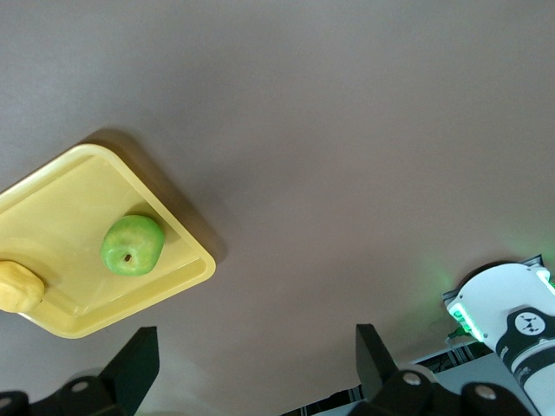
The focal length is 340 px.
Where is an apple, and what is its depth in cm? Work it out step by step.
Pixel: (132, 247)
Opposite edges: (122, 273), (143, 215)
Apparent span = √((143 - 122)² + (273 - 215)²) = 62 px
Physical span ≈ 8.2 cm
Distance from the camera = focal length · physical span / apparent span = 340 · 8.2 / 62 = 45.0 cm
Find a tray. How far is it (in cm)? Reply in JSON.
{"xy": [58, 212], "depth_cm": 46.6}
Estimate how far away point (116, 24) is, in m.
0.34
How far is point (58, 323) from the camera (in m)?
0.57
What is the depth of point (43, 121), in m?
0.40
